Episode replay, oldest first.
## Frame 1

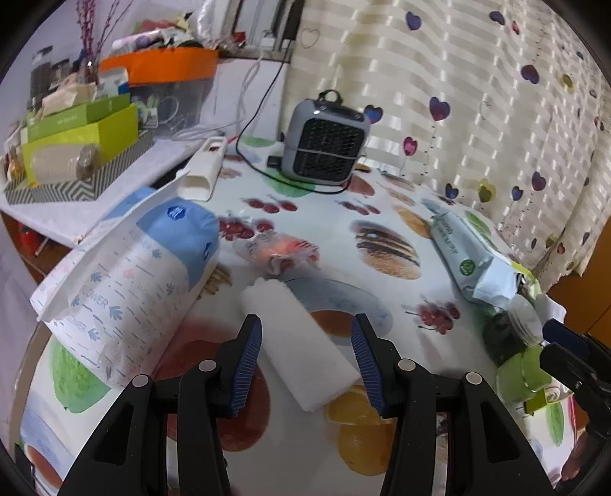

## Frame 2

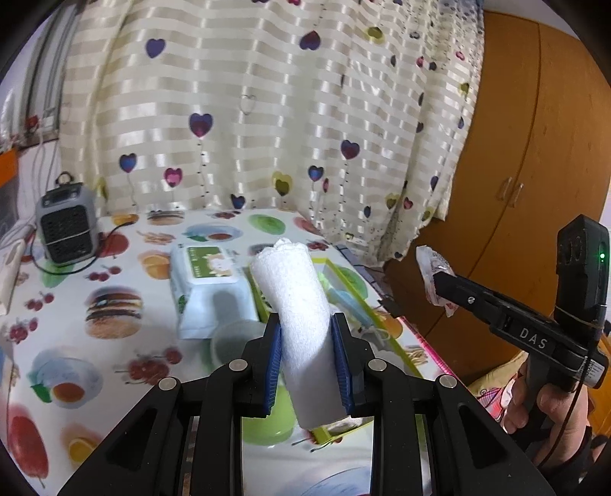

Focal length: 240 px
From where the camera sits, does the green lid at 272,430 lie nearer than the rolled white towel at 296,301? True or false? False.
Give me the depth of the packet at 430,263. 16.8 centimeters.
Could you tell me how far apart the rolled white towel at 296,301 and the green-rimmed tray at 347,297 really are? 25.5 centimeters.
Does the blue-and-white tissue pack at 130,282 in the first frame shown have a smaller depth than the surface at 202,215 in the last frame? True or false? True.
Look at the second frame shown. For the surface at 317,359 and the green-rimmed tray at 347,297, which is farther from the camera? The green-rimmed tray at 347,297.
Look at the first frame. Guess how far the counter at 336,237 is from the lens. 27.8 centimeters.
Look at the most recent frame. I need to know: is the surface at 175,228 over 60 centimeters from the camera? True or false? False.
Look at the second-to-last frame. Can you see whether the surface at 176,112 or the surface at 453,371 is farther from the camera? The surface at 176,112.
